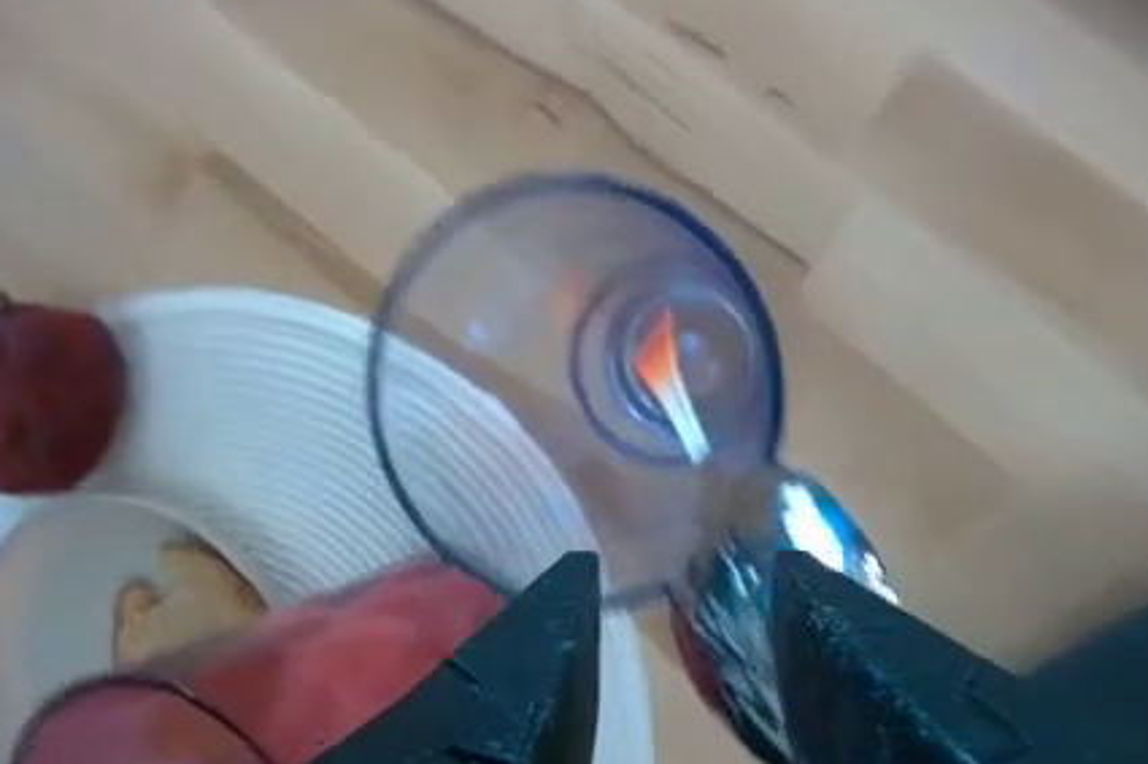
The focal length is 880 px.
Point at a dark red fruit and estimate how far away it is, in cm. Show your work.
Pixel: (28, 368)
Edges: (32, 306), (32, 492)
Apparent span = 492 - 306 = 186 px
True span ≈ 7.4 cm
Depth = focal length · true span / apparent span = 880 · 7.4 / 186 = 35.0 cm
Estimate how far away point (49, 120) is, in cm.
37.1
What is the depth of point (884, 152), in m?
0.28
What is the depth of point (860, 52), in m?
0.28
